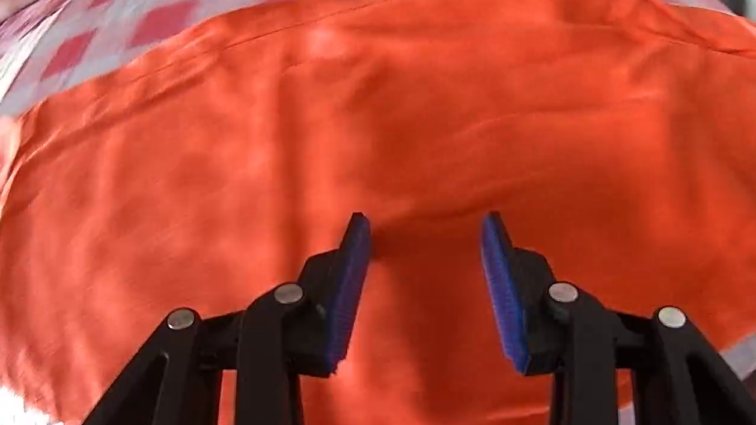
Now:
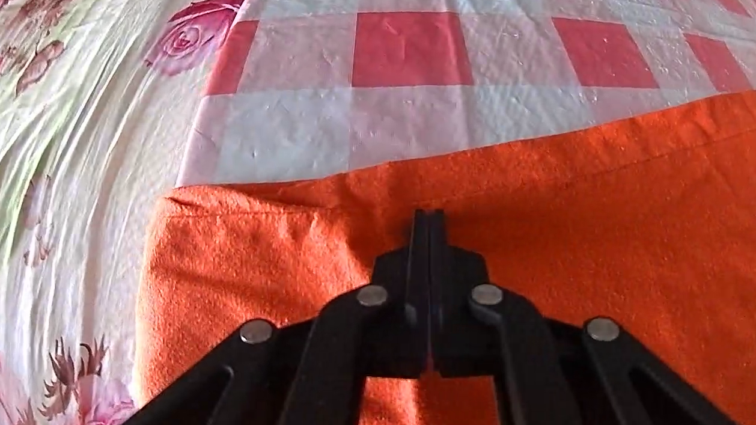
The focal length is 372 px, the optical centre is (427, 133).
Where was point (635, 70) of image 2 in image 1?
[172, 26]
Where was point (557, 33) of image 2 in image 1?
[139, 20]
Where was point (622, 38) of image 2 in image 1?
[187, 5]
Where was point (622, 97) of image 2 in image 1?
[143, 48]
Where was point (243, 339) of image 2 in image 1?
on the gripper
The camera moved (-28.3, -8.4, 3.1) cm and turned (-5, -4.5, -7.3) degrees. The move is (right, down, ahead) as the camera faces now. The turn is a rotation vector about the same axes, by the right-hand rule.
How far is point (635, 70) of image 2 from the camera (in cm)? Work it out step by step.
In image 1: (172, 26)
Lens distortion: too large to triangulate
Depth by eye: about 19.4 cm
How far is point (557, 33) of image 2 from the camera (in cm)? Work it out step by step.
In image 1: (139, 20)
Lens distortion: too large to triangulate
Depth by eye: about 20.5 cm
